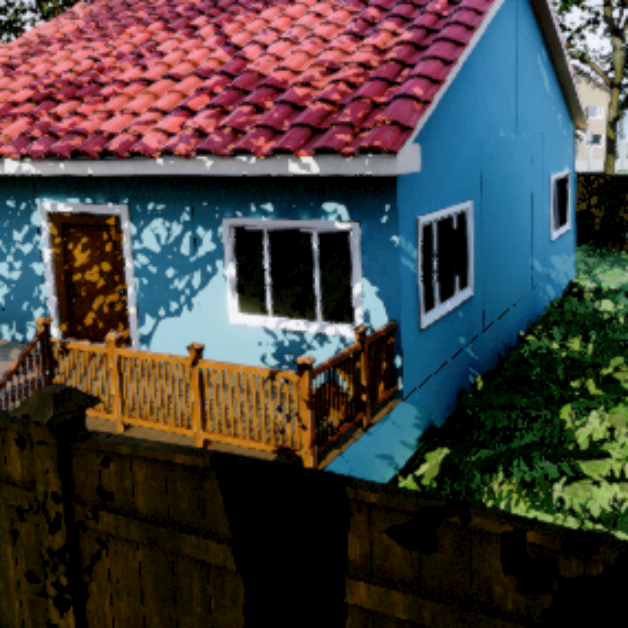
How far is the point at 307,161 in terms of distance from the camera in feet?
25.2

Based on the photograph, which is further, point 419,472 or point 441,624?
point 419,472

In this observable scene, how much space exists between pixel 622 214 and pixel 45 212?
1632cm

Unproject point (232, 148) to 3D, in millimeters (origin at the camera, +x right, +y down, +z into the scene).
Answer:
(-917, -1919, 8064)

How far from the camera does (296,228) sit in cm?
874

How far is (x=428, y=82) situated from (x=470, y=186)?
2383 millimetres

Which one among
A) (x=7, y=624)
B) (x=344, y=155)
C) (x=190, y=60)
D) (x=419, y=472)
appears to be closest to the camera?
(x=7, y=624)

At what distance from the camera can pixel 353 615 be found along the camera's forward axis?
3.49 meters

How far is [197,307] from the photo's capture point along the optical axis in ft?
32.5

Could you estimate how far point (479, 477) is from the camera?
8.14 meters

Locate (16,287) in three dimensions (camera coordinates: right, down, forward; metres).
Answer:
(-4.58, -0.50, 11.77)

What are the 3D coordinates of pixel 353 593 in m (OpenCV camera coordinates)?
(0.20, 1.25, 3.41)

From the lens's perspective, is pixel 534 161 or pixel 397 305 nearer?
pixel 397 305

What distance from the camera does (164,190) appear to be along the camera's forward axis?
9.71 meters

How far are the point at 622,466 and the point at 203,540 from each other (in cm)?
609

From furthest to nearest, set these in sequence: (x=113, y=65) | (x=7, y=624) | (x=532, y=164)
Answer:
(x=532, y=164), (x=113, y=65), (x=7, y=624)

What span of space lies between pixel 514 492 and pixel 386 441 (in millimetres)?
1574

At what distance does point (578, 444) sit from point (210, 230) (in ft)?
17.7

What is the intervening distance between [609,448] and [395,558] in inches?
253

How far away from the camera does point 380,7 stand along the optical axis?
10213 millimetres

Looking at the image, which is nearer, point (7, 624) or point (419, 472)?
point (7, 624)

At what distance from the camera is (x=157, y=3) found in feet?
46.3

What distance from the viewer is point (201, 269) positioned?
9693mm
